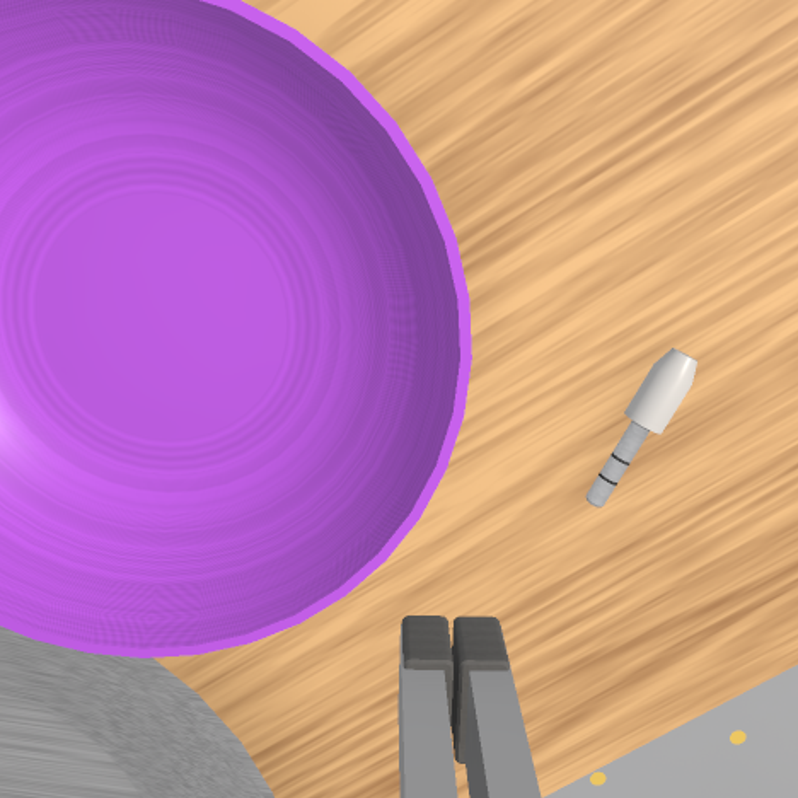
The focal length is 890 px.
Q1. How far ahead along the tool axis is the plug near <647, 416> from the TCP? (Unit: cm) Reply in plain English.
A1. 12.1 cm along the approach axis.

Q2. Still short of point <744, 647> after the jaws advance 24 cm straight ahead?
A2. nope

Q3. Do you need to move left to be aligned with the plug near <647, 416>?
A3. nope

